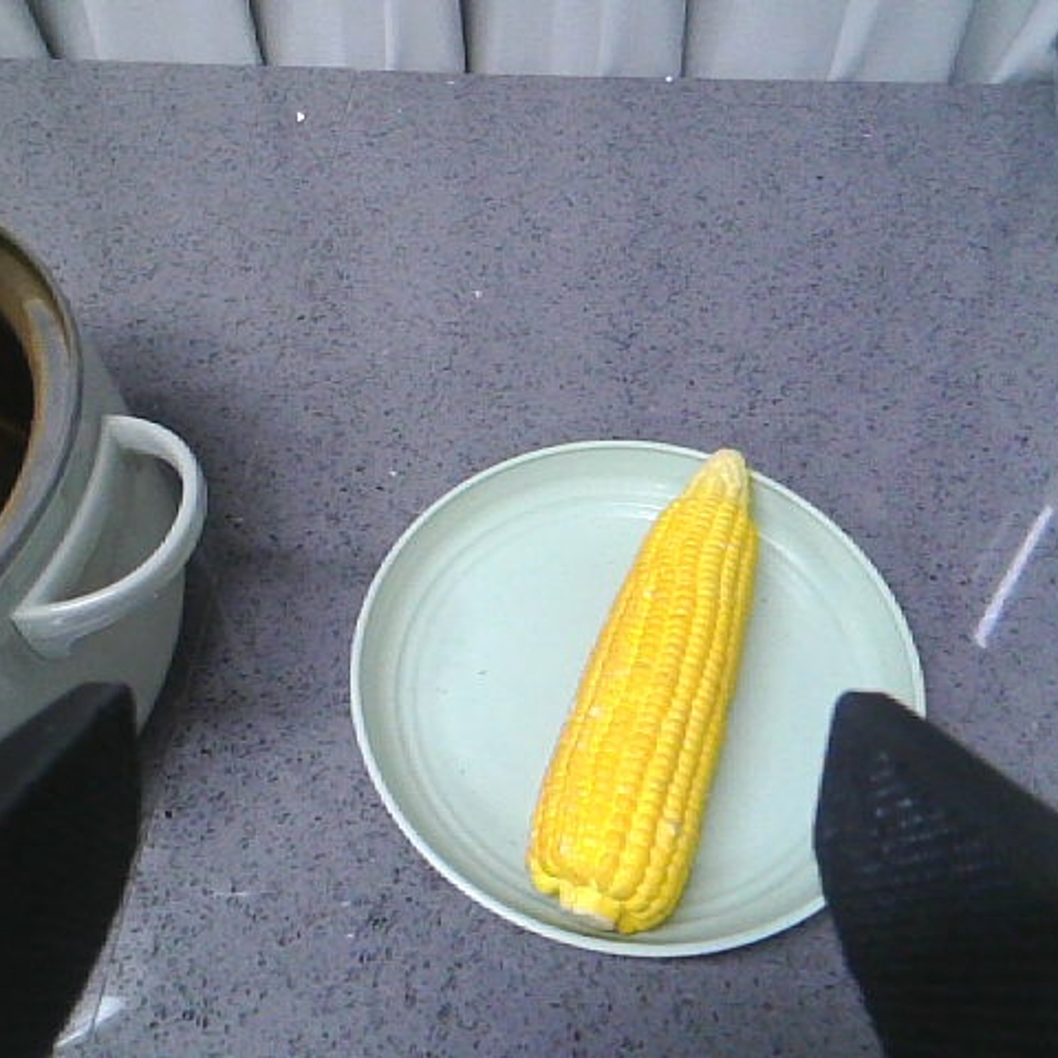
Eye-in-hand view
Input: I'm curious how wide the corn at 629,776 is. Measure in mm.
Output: Roughly 47 mm
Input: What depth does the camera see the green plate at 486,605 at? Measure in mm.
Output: Roughly 416 mm
